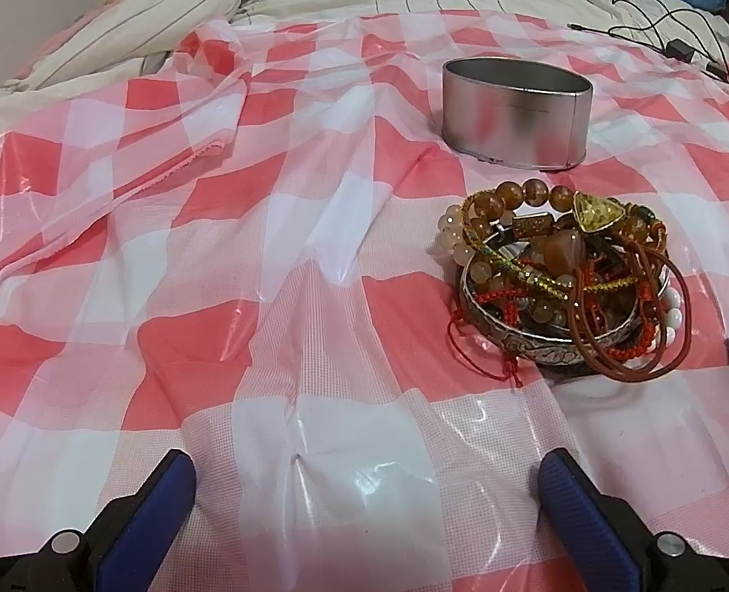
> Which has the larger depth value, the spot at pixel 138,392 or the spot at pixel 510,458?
the spot at pixel 138,392
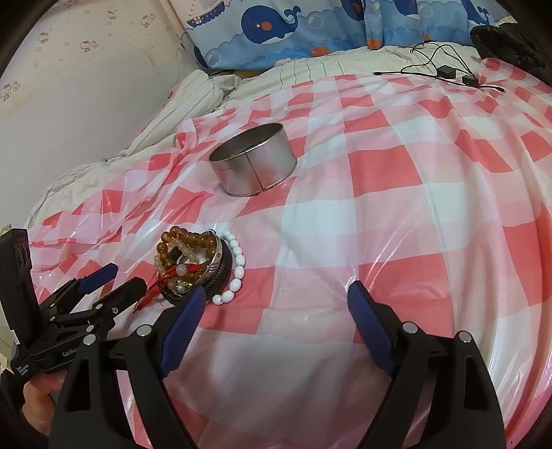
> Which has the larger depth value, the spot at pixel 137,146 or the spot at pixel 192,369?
the spot at pixel 137,146
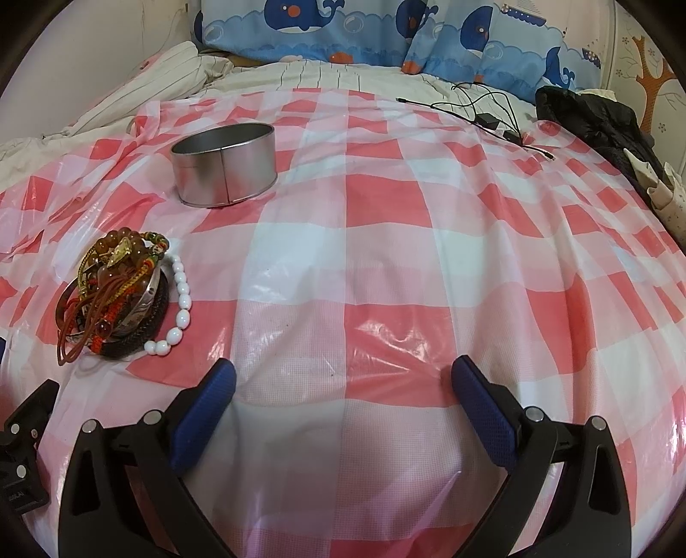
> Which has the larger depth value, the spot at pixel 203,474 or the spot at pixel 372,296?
the spot at pixel 372,296
